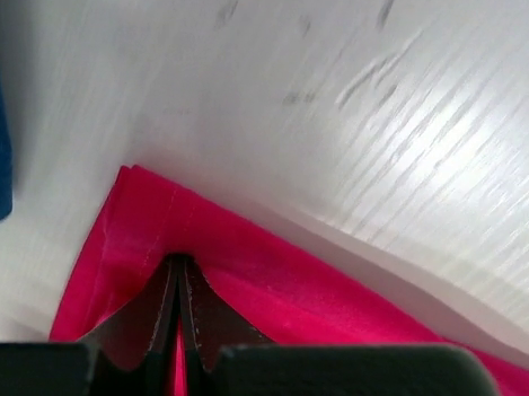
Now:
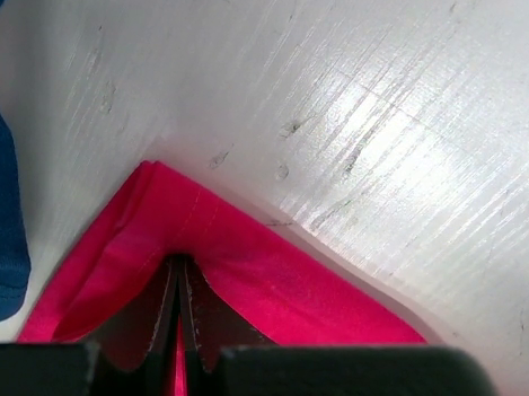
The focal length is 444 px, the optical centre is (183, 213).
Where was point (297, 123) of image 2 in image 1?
out of view
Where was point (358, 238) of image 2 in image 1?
[397, 113]
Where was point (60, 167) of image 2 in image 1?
[48, 37]
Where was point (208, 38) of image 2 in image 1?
out of view
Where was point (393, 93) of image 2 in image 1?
out of view
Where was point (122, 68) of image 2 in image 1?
out of view
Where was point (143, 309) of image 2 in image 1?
on the gripper
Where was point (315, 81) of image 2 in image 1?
out of view
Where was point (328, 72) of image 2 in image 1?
out of view
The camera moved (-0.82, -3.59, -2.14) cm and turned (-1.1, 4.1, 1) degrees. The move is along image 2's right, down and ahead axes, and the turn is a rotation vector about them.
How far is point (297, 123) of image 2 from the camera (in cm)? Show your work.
Match in image 1: out of view, so can't triangulate
Depth by eye ≈ 12.0 cm
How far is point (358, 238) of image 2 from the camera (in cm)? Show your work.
Match in image 1: (397, 113)
Lens distortion: small
With the camera's turn undone = (397, 113) rotated by (1.1, -4.1, -1) degrees = (358, 104)
Parallax in y = 104 - 238 = -134 px
Pixels from centre = 104 - 213 = -109 px
Depth = (focal length · move down - pixels from centre · move ahead) / parallax = (444 · (-3.59) - (-109) · (-2.14)) / (-134) = (-1593.96 - 233.26) / (-134) = -1827.22 / (-134) = 13.6 cm
